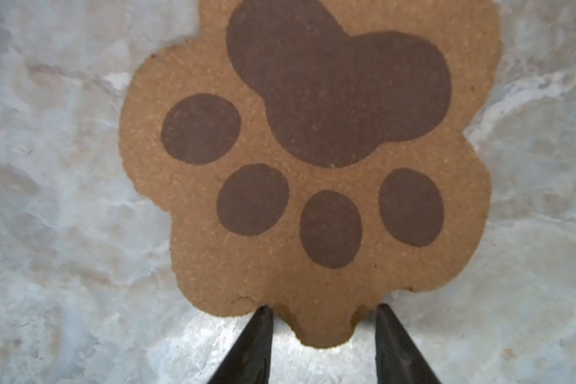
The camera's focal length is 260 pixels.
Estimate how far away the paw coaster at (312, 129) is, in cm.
8.4
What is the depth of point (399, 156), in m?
0.086
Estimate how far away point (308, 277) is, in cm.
9.2
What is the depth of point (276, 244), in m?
0.091
